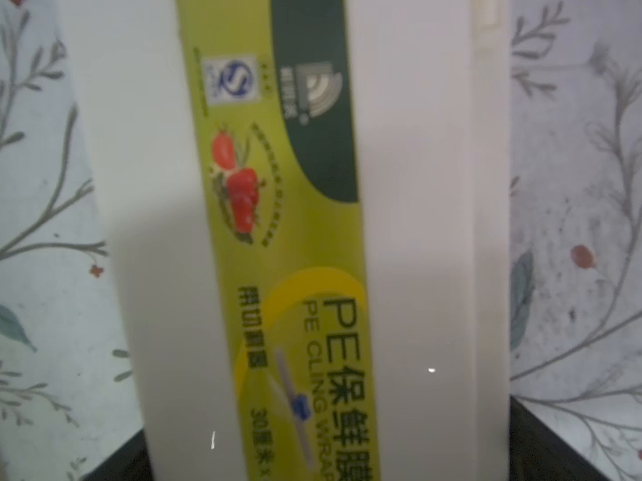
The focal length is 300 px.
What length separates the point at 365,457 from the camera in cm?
6.6

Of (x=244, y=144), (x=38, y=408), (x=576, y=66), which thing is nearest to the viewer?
(x=244, y=144)

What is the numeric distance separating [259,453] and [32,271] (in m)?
0.092

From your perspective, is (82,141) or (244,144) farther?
(82,141)

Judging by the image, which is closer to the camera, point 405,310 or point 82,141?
point 405,310

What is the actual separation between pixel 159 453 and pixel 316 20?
91mm

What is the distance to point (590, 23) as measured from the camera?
78 mm

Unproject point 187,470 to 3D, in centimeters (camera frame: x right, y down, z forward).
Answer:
(-3.0, 4.9, 7.1)

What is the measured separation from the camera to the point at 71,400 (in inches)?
4.31

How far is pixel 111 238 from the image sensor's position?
64mm

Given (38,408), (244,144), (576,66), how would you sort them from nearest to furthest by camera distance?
1. (244,144)
2. (576,66)
3. (38,408)

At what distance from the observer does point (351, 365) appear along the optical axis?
6.4cm

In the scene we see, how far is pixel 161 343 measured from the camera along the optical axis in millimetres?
67

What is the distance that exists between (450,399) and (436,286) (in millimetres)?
25

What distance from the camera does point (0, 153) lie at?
99 millimetres

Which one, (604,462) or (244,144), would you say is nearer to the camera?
(244,144)

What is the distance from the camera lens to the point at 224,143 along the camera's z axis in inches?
2.34

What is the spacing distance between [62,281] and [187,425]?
68mm

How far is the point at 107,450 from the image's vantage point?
0.111 meters

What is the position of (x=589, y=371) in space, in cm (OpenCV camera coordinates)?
(8.8, 4.0, 9.1)

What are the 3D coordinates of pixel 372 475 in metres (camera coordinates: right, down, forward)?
(0.012, 0.050, 0.067)

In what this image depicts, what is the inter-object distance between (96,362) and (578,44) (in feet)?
0.571
